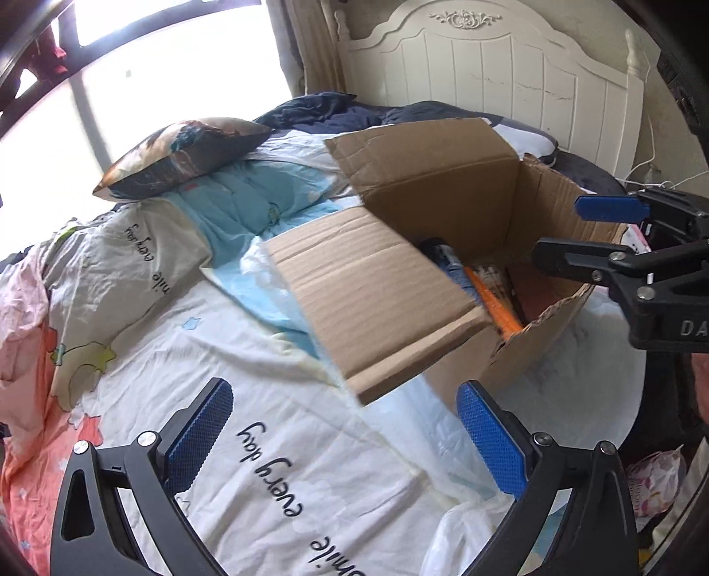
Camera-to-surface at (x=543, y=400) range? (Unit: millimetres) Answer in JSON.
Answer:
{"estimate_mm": 216}
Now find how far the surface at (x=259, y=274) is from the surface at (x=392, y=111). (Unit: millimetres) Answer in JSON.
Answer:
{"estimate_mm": 963}
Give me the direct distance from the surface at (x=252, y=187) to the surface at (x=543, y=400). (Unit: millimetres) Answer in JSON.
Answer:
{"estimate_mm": 594}
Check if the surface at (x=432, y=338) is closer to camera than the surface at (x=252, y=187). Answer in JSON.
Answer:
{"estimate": true}
